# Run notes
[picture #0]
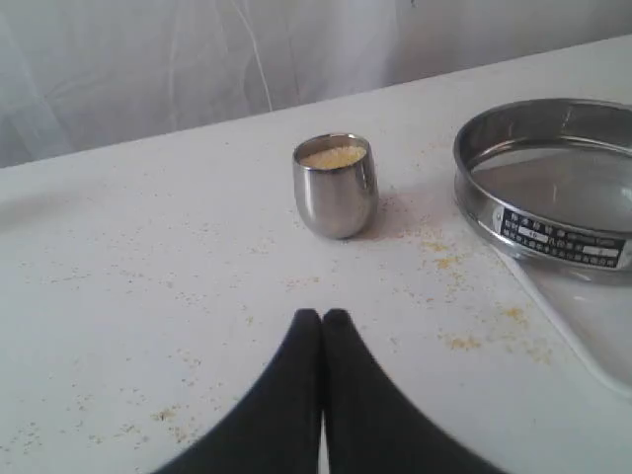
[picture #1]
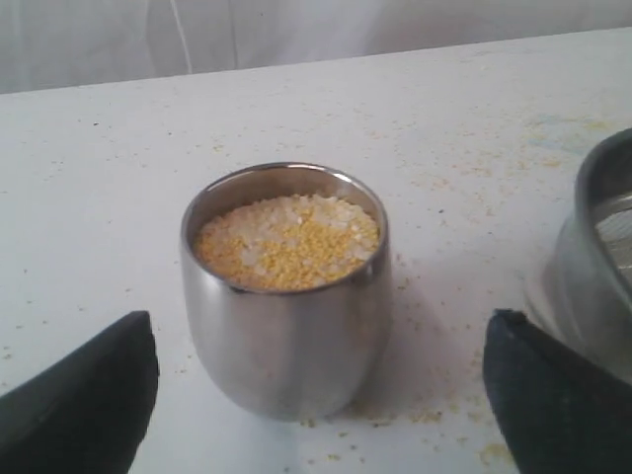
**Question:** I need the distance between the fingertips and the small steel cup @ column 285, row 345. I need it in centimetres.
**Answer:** 2.5

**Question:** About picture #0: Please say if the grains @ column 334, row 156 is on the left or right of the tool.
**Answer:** right

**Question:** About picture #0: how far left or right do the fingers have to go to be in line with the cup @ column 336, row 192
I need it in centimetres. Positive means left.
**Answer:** -1.6

